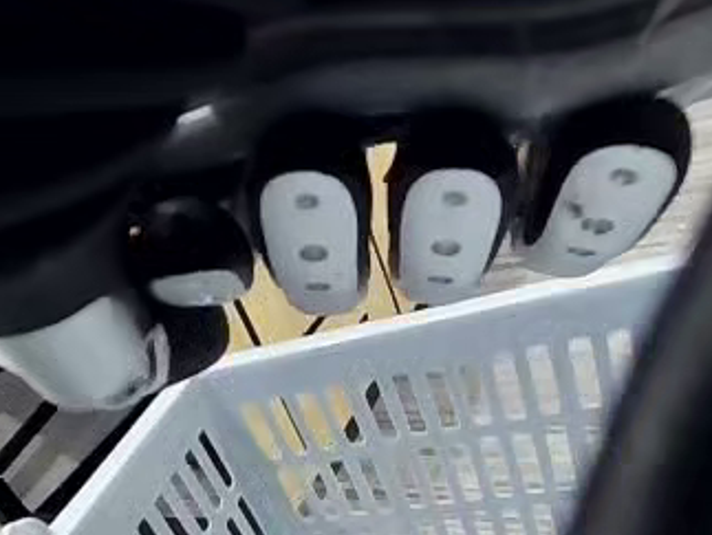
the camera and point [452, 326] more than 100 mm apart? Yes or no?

Yes

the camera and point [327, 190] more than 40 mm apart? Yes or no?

Yes

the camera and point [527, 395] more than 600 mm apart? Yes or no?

No

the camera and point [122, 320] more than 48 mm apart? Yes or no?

Yes

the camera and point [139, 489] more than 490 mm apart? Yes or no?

No

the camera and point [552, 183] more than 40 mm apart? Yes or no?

Yes

